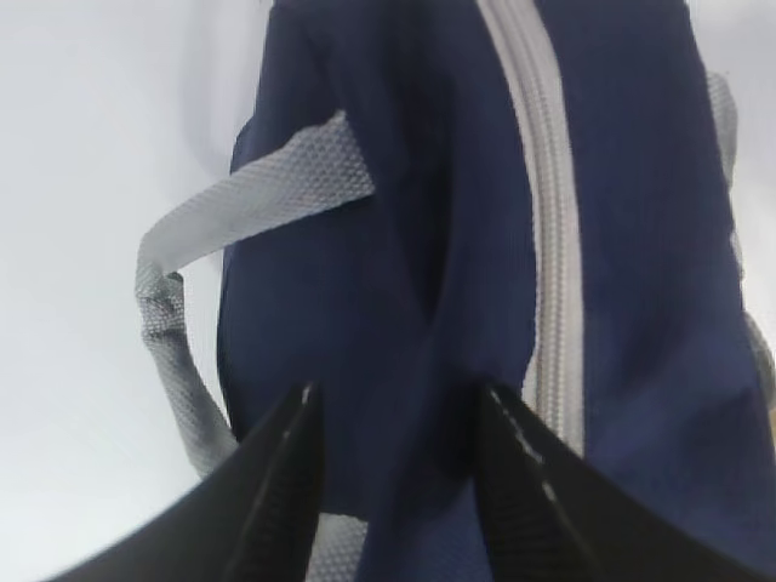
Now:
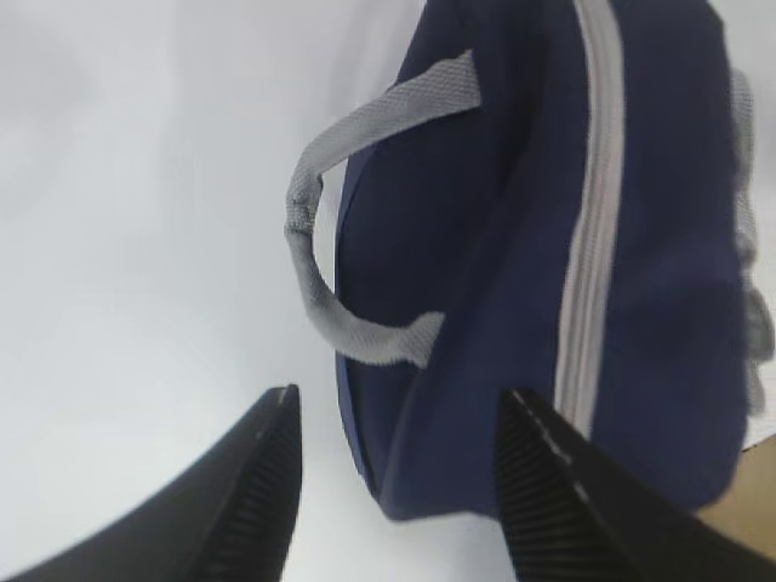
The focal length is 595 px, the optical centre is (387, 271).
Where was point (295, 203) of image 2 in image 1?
[148, 300]
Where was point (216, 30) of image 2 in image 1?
[4, 59]
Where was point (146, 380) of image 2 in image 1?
[12, 540]
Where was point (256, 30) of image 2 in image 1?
[61, 50]
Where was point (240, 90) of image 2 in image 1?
[56, 135]
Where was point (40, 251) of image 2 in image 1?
out of view
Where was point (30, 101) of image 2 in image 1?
out of view
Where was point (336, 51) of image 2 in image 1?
[177, 62]
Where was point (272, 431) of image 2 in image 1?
on the gripper
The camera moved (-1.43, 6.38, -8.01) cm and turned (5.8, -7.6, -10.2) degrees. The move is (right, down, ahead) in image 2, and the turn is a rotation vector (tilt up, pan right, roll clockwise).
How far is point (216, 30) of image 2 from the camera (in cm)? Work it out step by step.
In image 1: (4, 59)
Lens distortion: small
With the camera's turn undone = (4, 59) rotated by (-5.8, 7.6, 10.2) degrees = (151, 85)
Disparity in x = 151 − 216 = -65 px
Pixels from centre = 151 − 387 = -236 px
Depth = (focal length × move right − pixels from centre × move ahead) ÷ disparity = (595 × (-1.43) − (-236) × (-8.01)) ÷ (-65) = (-850.85 − 1890.36) ÷ (-65) = -2741.21 ÷ (-65) = 42.2 cm
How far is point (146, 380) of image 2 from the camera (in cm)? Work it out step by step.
In image 1: (12, 540)
Lens distortion: small
With the camera's turn undone = (12, 540) rotated by (-5.8, 7.6, 10.2) degrees = (56, 529)
Disparity in y = 529 − 380 = 149 px
Pixels from centre = 529 − 271 = 258 px
Depth = (focal length × move down − pixels from centre × move ahead) ÷ disparity = (595 × 6.38 − 258 × (-8.01)) ÷ 149 = (3796.1 − (-2066.58)) ÷ 149 = 5862.68 ÷ 149 = 39.3 cm
